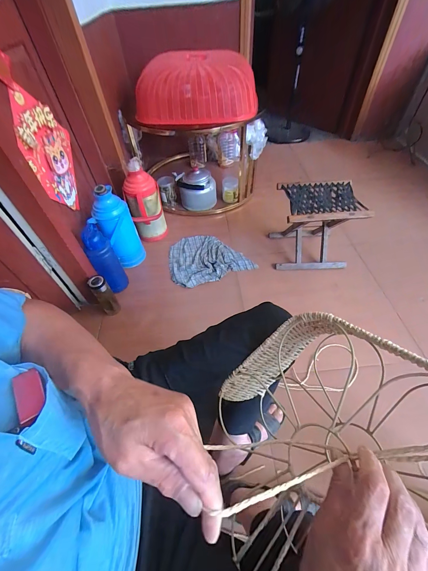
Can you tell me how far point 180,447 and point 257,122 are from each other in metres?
1.30

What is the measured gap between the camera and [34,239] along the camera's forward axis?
785 mm

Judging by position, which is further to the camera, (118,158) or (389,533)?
(118,158)

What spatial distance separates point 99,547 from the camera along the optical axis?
258mm

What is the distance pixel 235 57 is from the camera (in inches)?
37.11

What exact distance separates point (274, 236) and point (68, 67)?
1025mm

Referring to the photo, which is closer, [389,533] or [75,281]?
[389,533]

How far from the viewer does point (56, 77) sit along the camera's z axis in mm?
847

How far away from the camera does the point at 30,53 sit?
2.549ft

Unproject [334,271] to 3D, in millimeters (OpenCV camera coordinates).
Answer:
(550, -65, 1141)

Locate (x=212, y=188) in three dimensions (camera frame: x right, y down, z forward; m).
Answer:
(-0.006, -0.517, 1.334)

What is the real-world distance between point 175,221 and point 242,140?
1.805 feet

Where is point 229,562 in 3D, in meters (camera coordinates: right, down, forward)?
(0.020, 0.353, 0.317)

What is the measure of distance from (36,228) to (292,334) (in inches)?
31.50

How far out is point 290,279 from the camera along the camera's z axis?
1.14 metres

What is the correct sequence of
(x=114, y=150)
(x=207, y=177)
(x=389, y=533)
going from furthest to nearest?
(x=207, y=177) → (x=114, y=150) → (x=389, y=533)

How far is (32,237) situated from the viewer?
2.550ft

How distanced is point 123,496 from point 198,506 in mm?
166

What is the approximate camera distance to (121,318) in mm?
1021

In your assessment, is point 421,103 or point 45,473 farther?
point 421,103

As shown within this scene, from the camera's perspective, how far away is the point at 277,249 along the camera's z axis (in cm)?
122.7

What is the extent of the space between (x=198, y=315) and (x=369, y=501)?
82.3 centimetres

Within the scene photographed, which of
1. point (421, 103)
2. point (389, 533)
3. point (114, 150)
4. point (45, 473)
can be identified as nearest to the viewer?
point (389, 533)
